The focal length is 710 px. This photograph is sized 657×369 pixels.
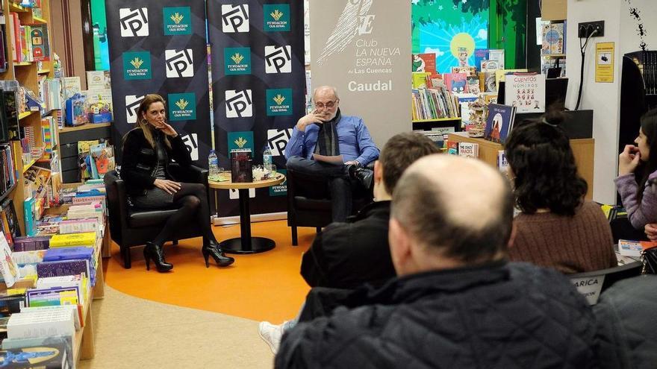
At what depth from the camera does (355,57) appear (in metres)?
6.28

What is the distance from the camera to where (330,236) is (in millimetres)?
2248

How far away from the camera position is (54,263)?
151 inches

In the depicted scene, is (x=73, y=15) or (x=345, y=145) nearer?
(x=345, y=145)

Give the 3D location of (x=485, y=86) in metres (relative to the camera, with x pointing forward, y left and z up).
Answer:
(9.55, -2.10, 1.32)

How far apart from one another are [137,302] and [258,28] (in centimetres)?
309

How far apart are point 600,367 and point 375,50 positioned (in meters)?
5.15

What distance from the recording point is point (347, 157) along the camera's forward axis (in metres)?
6.18

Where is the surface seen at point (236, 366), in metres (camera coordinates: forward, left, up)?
(3.86, 0.50, -0.99)

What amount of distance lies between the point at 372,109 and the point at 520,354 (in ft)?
17.3

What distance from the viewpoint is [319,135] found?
623cm

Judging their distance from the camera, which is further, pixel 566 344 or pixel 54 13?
pixel 54 13

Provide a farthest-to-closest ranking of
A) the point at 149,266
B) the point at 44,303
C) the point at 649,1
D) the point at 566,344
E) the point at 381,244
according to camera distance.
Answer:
1. the point at 149,266
2. the point at 649,1
3. the point at 44,303
4. the point at 381,244
5. the point at 566,344

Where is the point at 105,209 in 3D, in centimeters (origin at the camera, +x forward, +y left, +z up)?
(576, 180, -20)

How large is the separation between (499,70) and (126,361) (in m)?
6.99

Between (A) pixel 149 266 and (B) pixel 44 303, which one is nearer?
(B) pixel 44 303

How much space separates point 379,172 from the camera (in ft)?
7.77

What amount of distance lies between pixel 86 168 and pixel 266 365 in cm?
408

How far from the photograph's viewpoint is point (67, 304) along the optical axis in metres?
3.57

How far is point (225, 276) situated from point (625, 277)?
361cm

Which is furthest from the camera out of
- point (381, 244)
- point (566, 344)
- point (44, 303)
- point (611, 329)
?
point (44, 303)

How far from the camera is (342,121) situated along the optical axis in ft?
20.5

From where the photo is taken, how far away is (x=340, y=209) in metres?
5.93
